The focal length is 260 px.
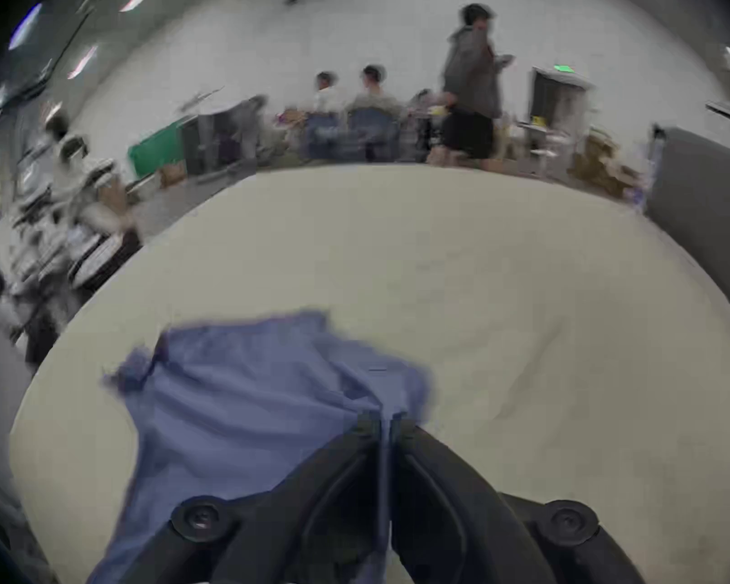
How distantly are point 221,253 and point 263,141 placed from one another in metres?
3.106

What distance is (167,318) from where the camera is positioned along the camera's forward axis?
14.19 inches

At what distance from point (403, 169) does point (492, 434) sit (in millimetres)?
1009

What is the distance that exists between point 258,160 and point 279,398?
3.611 meters

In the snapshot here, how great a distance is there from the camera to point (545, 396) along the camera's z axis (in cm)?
19.3

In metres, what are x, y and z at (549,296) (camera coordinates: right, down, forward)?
(0.257, 0.003, 0.300)

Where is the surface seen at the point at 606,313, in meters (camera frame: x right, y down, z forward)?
(0.340, 0.026, 0.256)

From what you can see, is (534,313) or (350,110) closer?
(534,313)

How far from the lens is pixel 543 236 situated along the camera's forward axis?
436 millimetres

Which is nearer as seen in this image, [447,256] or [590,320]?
[590,320]

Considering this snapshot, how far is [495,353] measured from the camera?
0.798 ft

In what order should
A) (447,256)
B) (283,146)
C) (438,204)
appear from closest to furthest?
(447,256), (438,204), (283,146)

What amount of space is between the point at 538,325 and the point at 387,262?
0.782 feet

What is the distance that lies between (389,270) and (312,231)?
23.1cm

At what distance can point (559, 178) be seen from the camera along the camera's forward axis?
3.158 m

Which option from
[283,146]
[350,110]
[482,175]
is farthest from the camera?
[283,146]

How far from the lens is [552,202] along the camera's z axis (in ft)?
1.981

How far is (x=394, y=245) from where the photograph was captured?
442mm

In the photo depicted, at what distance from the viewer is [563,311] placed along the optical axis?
27.3 centimetres

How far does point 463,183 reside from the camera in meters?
0.753

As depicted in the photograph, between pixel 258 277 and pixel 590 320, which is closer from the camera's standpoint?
pixel 590 320

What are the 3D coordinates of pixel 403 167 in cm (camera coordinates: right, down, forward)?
(15.2, -52.5, 100.2)

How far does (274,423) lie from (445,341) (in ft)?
0.619
